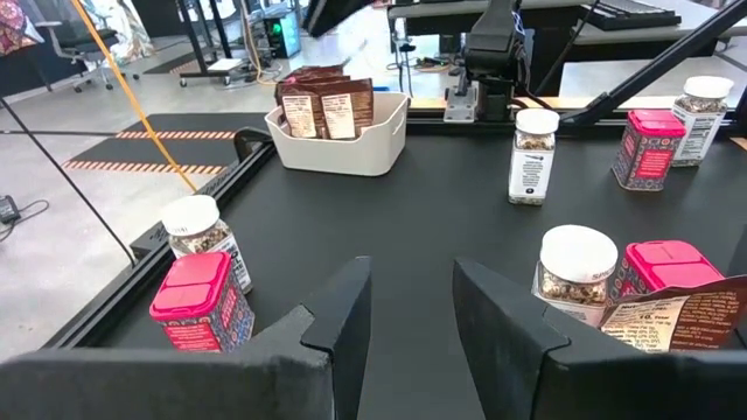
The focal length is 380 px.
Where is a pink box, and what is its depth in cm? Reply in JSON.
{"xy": [201, 309], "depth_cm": 26.6}
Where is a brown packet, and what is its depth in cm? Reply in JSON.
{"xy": [675, 320], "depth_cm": 21.9}
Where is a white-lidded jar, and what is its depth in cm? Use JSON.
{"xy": [201, 233], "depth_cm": 31.7}
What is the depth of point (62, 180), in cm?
263.4
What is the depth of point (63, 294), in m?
1.674
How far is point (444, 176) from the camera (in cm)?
53.6
